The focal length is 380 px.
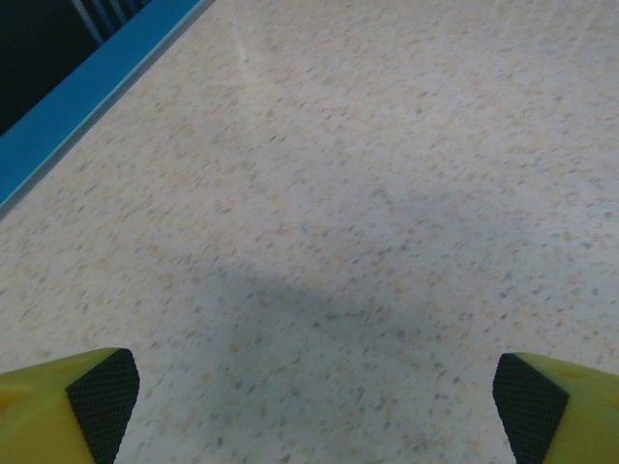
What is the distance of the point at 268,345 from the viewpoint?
0.180 meters

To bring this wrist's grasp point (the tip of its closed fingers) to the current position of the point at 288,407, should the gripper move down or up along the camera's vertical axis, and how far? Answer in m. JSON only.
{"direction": "down", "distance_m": 0.043}

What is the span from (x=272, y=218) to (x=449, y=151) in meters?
0.120

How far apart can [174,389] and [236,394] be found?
0.097ft

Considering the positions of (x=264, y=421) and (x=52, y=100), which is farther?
(x=52, y=100)

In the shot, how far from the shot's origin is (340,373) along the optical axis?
17.1cm

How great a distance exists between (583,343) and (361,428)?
0.356ft

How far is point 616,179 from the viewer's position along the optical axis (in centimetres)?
21.6

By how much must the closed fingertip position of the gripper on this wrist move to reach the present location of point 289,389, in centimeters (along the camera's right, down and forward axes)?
(-1.0, 3.7, 7.6)

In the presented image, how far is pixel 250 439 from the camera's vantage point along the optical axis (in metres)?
0.159

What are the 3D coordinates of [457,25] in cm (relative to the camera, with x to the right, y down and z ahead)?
(12.4, -17.2, 31.2)

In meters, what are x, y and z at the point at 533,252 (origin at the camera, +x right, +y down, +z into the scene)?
(0.117, 0.011, 0.196)

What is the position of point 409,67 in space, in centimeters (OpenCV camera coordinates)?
(7.7, -12.6, 28.7)

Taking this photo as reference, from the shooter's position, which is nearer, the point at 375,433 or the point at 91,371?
the point at 91,371

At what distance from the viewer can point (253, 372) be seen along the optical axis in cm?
17.4

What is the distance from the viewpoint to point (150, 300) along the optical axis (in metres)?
0.198

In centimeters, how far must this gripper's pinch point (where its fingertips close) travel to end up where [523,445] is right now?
4.8

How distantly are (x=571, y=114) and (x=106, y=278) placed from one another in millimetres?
306

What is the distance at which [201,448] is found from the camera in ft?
0.521

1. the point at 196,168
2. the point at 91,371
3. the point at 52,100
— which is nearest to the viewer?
the point at 91,371

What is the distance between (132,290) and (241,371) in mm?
77

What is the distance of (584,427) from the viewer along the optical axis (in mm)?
63

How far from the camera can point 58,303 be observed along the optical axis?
20.2 centimetres

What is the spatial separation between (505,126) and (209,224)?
20.0 cm

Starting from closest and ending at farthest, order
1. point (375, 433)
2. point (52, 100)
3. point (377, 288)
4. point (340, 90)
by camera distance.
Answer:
1. point (375, 433)
2. point (377, 288)
3. point (340, 90)
4. point (52, 100)

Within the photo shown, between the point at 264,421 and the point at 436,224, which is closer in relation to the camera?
the point at 264,421

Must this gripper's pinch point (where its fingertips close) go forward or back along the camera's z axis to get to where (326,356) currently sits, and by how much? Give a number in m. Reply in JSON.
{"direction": "forward", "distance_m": 0.083}
